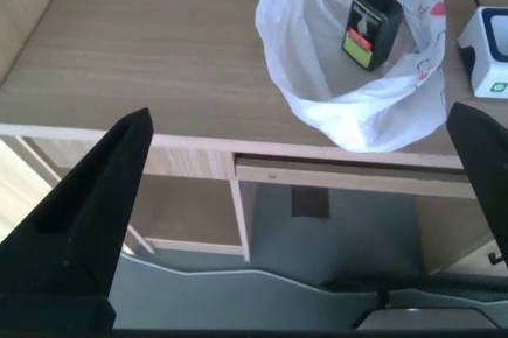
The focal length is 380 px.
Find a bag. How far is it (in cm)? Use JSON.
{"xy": [357, 93], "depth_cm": 40.5}
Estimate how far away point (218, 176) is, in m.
0.595
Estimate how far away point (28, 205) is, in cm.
77.8
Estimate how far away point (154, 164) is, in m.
0.572
